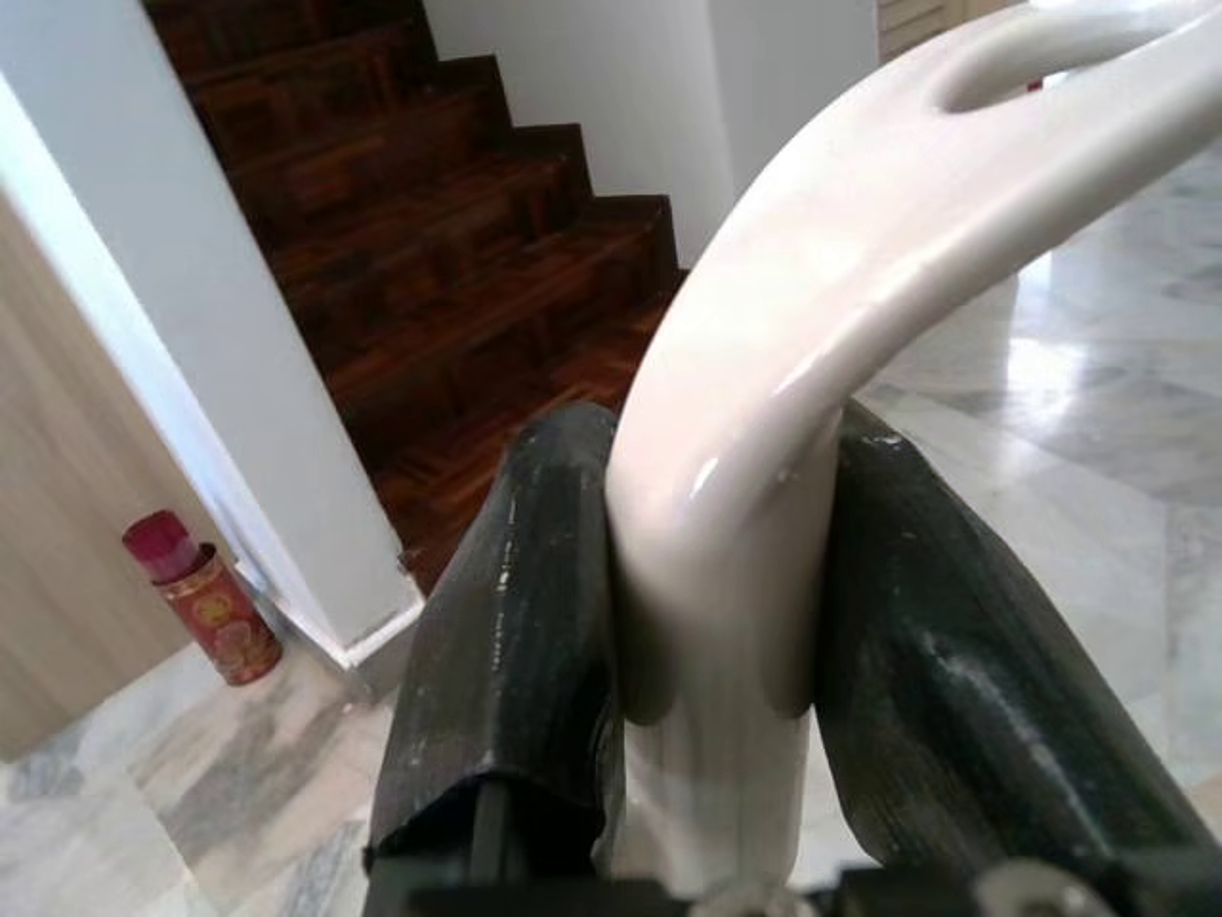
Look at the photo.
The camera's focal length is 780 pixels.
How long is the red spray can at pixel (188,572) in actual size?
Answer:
The span of the red spray can at pixel (188,572) along its longest direction is 30.8 cm.
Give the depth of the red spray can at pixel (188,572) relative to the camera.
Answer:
The z-distance from the camera to the red spray can at pixel (188,572) is 114.5 cm.
